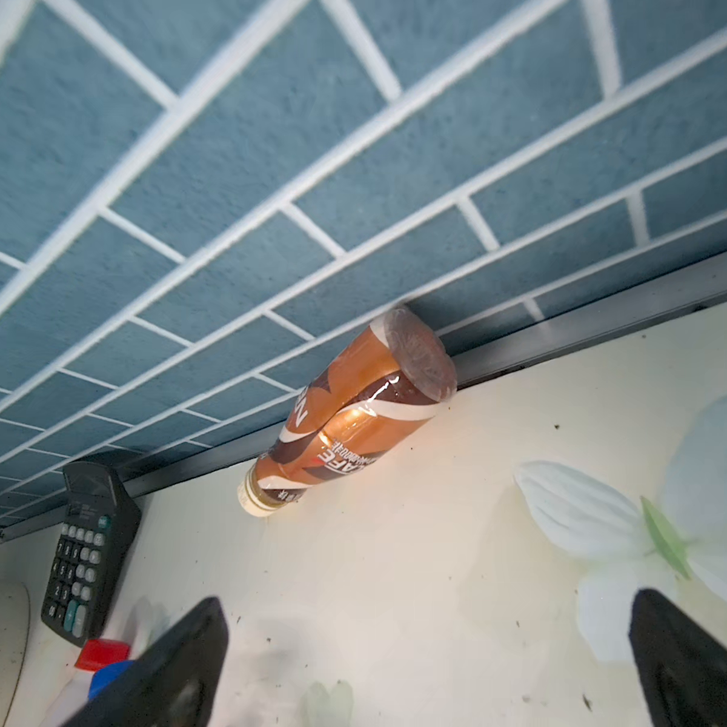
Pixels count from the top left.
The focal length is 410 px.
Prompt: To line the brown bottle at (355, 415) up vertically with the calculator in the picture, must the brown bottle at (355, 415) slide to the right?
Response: no

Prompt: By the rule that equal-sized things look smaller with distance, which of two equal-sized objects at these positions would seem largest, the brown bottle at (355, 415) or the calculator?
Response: the brown bottle

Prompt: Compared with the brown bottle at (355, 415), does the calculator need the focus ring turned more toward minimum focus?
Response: no

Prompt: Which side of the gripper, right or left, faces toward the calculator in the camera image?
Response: left

